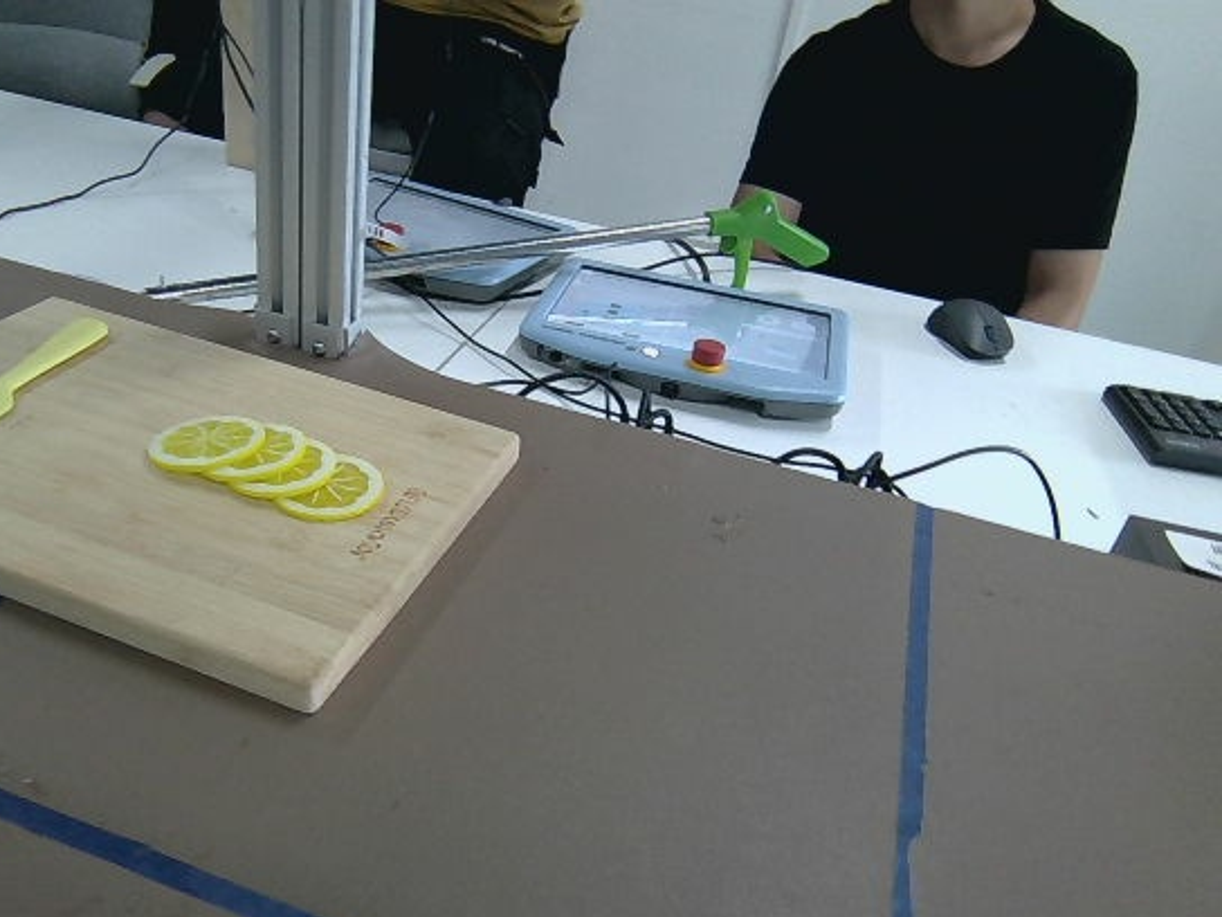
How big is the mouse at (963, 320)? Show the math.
Actual size: about 9.1 cm
Endpoints: (940, 304), (1007, 352)
Size in pixels = sqrt((1007 - 940)^2 + (352 - 304)^2) = 82 px
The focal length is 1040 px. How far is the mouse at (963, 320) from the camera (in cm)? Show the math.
Distance = focal length * actual size / size in pixels = 1040 * 9.1 / 82 = 115.4 cm
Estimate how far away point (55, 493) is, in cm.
49.8
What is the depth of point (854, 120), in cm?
136.7
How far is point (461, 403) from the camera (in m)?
0.65
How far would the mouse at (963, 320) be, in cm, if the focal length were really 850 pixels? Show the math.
Distance = focal length * actual size / size in pixels = 850 * 9.1 / 82 = 94.3 cm
